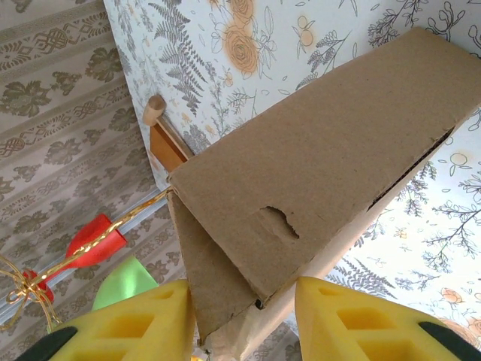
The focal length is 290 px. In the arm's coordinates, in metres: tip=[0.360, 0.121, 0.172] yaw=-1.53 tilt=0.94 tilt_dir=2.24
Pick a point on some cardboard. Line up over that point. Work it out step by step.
Cardboard: at (274, 201)
Spot straight below the gripper: (246, 292)
Error right in the image ≈ -0.011 m (as if seen from straight overhead; perspective puts the point's pixel right of the landing spot)
Error up in the image ≈ 0.016 m
Image right, in the arm's axes = (cos(yaw), sin(yaw)) = (cos(-1.53), sin(-1.53)) = (0.041, -0.999)
Image up, in the arm's axes = (-sin(yaw), cos(yaw)) = (0.999, 0.041)
Move = error right × image right + error up × image up = -0.011 × (0.041, -0.999) + 0.016 × (0.999, 0.041) = (0.016, 0.012) m
New position = tip + move = (0.360, 0.121) + (0.016, 0.012) = (0.376, 0.133) m
Distance to move = √(0.016² + 0.012²) = 0.02000 m
Lined up to begin with (within 0.02 m)? 0.02000 ≥ 0.02, so no
